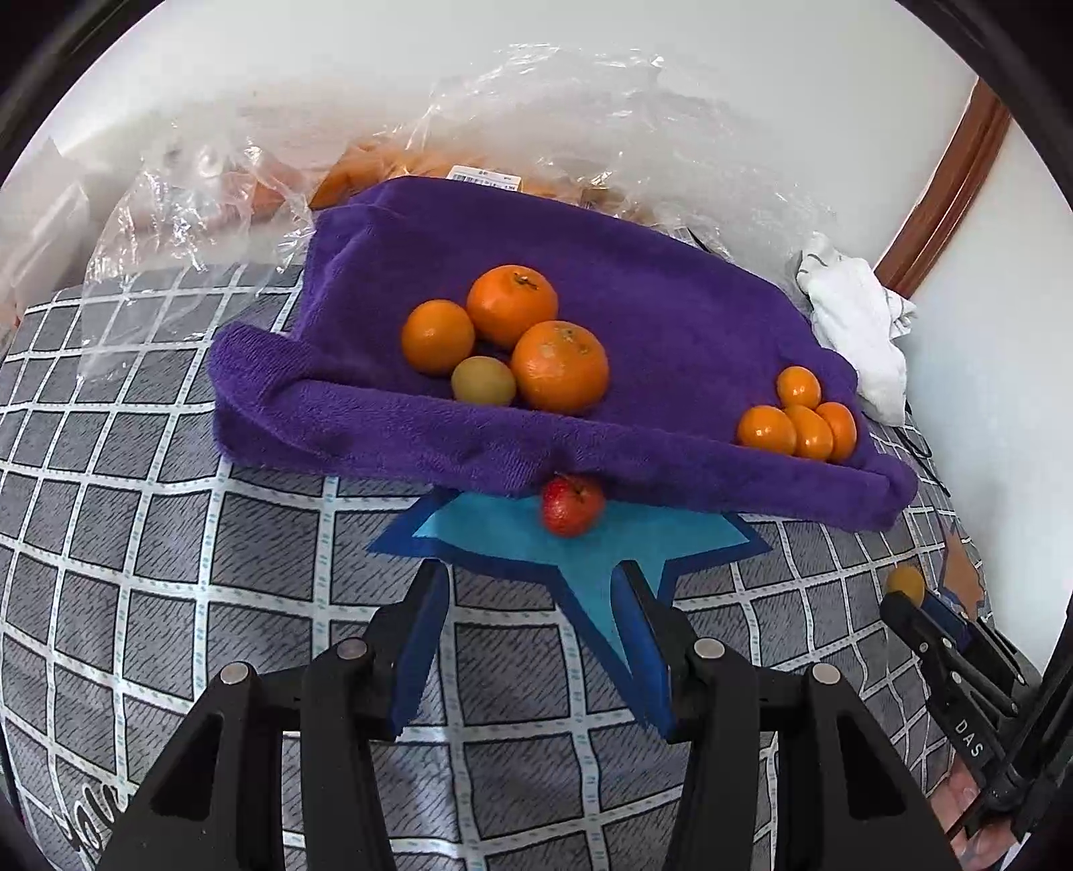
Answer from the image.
[request] Which image direction, left or right, takes a centred tool toward the purple towel at column 698, row 337?
[reply] right
[request] Starting at the middle of the photo, does the path to the purple towel at column 698, row 337 head away from or towards the left border?
[reply] away from
